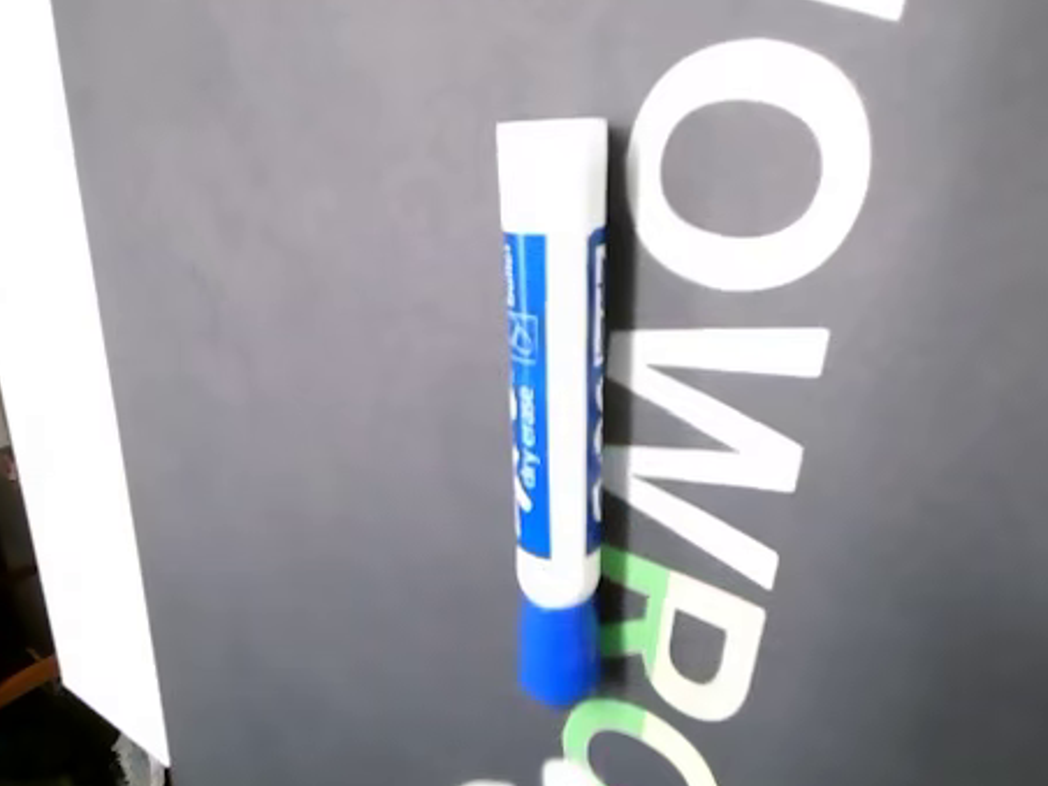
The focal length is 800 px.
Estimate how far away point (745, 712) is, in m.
0.163
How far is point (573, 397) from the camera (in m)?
0.145
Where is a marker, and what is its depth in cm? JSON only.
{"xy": [552, 158], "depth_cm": 13.1}
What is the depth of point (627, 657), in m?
0.176
